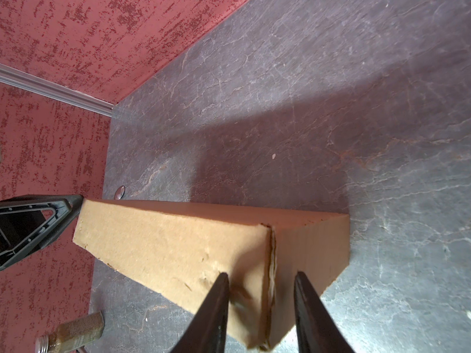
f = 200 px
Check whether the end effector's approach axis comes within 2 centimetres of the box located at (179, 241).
No
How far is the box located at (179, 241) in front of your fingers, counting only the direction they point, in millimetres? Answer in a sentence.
The approach depth from the fingertips to the box located at (179, 241) is about 33 millimetres.
